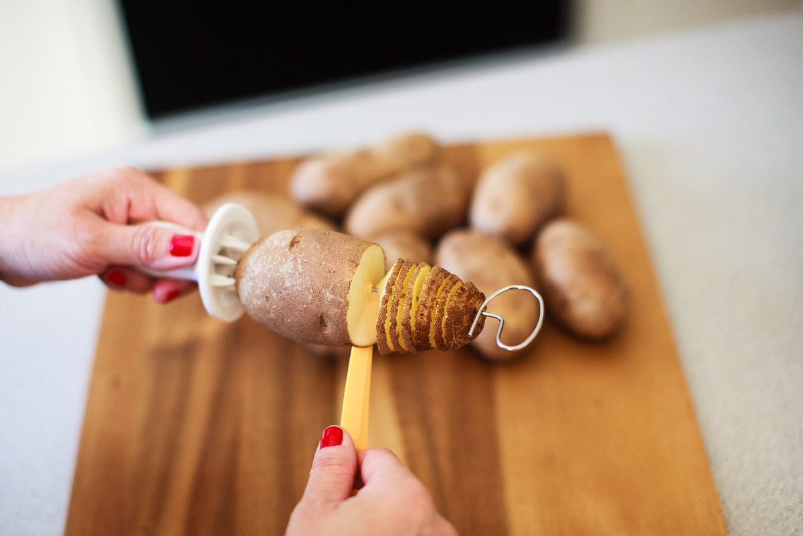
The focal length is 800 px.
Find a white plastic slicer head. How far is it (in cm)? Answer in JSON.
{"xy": [217, 258], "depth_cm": 44.6}
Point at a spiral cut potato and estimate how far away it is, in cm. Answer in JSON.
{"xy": [352, 294], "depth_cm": 41.4}
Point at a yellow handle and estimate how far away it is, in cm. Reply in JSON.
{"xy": [357, 395], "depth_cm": 42.2}
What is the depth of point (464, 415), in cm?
52.3
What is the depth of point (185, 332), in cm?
58.0
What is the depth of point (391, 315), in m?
0.403
